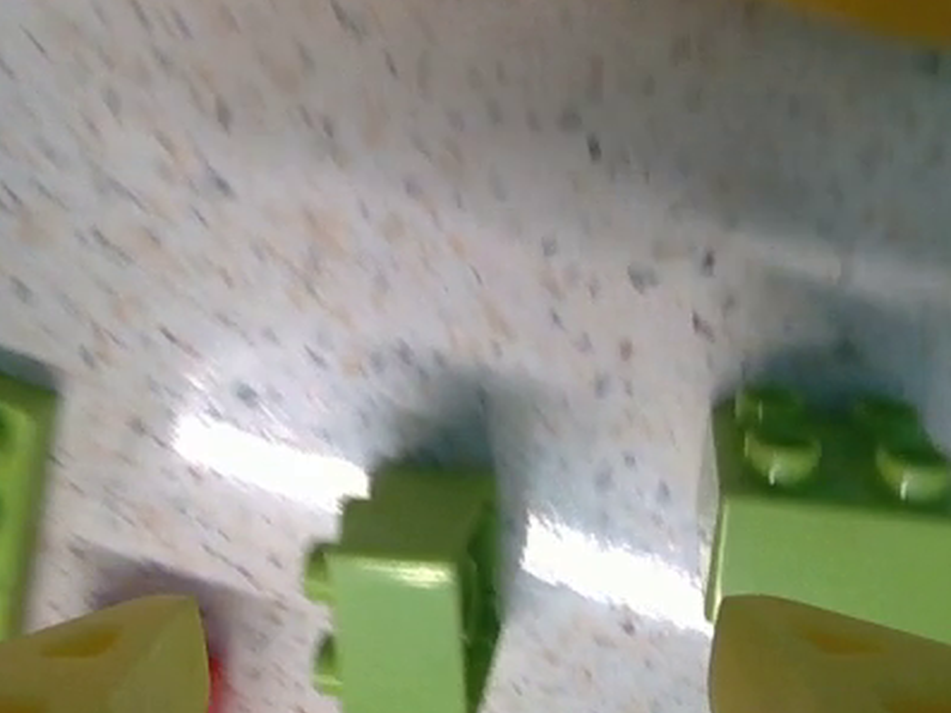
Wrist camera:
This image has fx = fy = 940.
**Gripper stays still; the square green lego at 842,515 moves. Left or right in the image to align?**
left

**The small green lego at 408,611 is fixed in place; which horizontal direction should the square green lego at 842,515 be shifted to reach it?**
left

